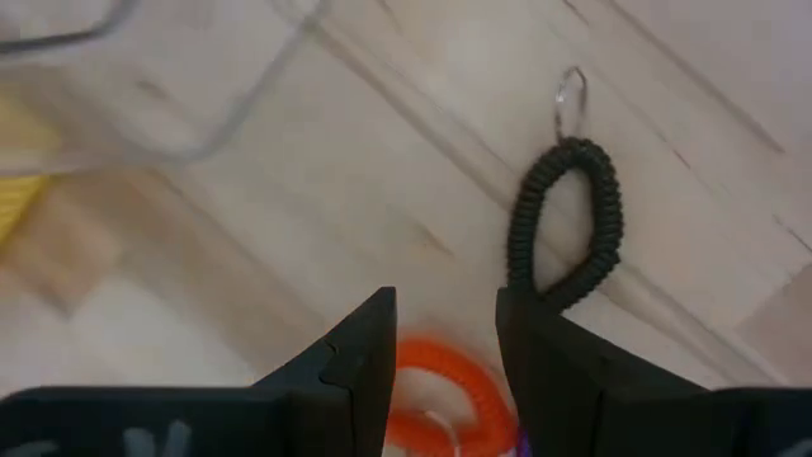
Would moving the black spring keychain located at <576, 154> a bit to the left, as the camera sees it, bring it sideways closer to the orange keychain located at <415, 433>? yes
Should a gripper that must stay clear of the orange keychain located at <415, 433> avoid moving left from the black spring keychain located at <576, 154>, as seen by the camera? yes
